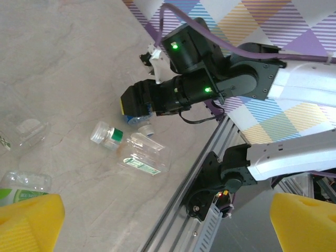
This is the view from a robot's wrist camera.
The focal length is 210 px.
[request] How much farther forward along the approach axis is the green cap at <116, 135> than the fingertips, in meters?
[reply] 0.266m.
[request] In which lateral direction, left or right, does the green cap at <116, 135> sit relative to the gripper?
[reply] Left.
